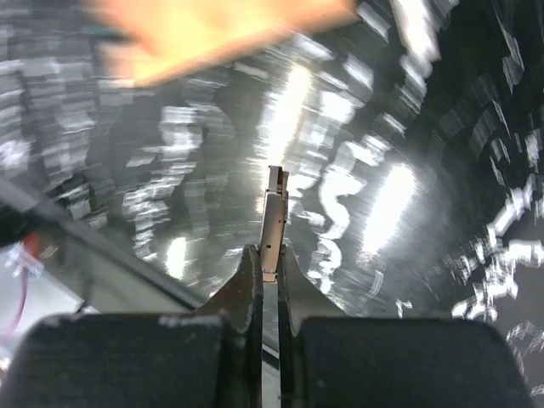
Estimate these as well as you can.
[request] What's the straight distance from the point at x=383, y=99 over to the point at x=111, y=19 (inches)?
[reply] 11.3 inches
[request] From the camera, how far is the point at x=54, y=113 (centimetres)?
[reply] 42.8 centimetres
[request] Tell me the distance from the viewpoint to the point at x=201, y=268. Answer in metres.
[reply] 0.398 metres
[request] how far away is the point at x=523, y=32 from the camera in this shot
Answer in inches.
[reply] 8.2 inches
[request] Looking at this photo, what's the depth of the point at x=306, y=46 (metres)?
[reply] 0.266 metres
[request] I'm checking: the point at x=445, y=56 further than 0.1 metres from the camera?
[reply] yes
